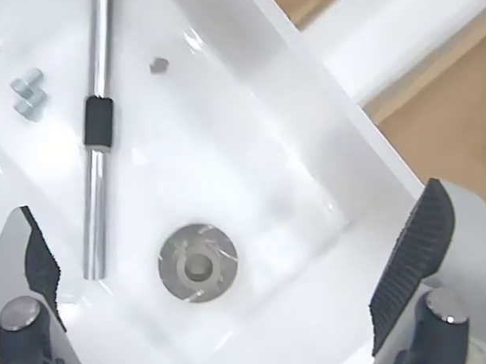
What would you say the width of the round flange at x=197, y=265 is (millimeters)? 55
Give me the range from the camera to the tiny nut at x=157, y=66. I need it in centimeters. 27.9
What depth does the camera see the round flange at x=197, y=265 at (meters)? 0.273
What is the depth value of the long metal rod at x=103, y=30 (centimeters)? 26.9
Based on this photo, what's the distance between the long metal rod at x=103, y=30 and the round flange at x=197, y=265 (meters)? 0.179
